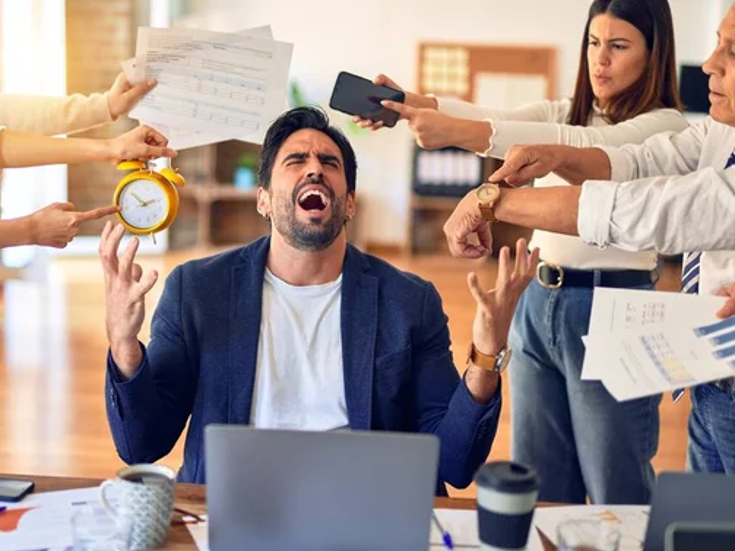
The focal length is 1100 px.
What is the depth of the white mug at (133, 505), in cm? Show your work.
Endpoints: (137, 464), (137, 550)
True size ~ 12.4 cm
Size in pixels = 550 - 464 = 86 px
Depth = focal length * true size / size in pixels = 1100 * 12.4 / 86 = 158.6 cm
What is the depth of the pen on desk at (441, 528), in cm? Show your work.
Endpoints: (434, 511), (452, 550)
True size ~ 6.4 cm
Size in pixels = sqrt((452 - 434)**2 + (550 - 511)**2) = 43 px
Depth = focal length * true size / size in pixels = 1100 * 6.4 / 43 = 163.7 cm
